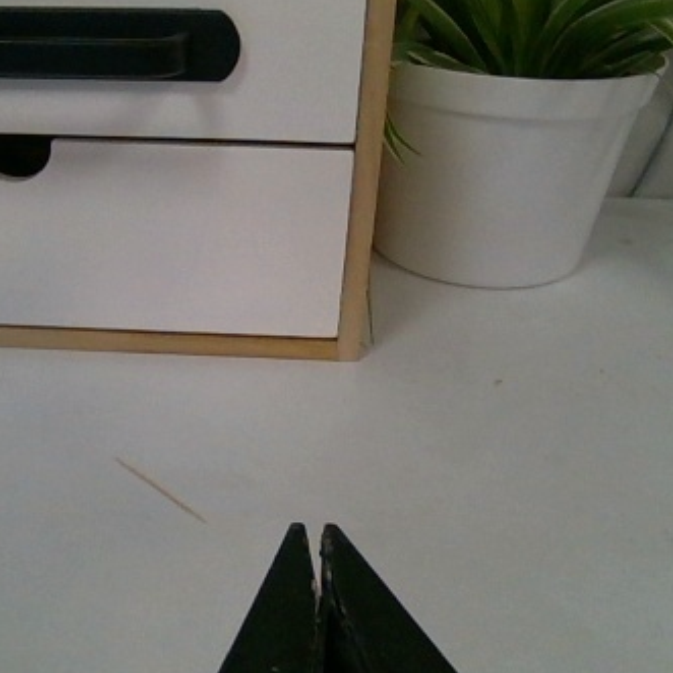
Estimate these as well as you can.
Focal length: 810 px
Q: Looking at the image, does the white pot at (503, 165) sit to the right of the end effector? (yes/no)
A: Yes.
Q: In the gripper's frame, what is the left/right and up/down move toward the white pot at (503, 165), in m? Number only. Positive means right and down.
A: [0.149, 0.066]
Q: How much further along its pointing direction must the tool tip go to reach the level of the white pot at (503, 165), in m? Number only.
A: 0.382
